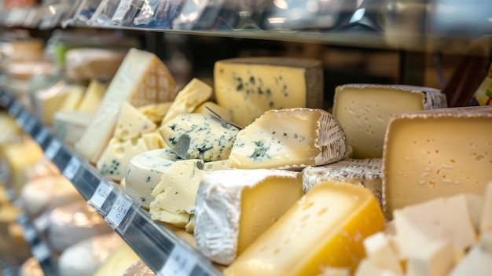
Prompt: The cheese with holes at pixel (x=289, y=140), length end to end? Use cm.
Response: 13.6 cm

